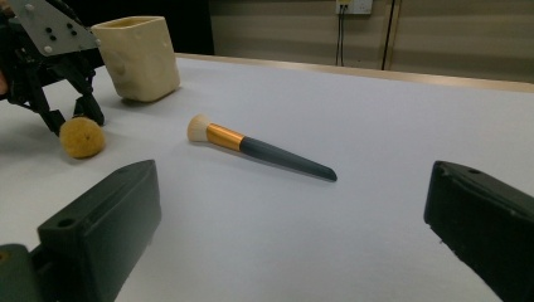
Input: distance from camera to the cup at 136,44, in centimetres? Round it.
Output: 36
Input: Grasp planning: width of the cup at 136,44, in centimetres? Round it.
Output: 9
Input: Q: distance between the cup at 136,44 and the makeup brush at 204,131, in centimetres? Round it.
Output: 17
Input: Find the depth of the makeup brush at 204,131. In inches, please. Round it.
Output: 12
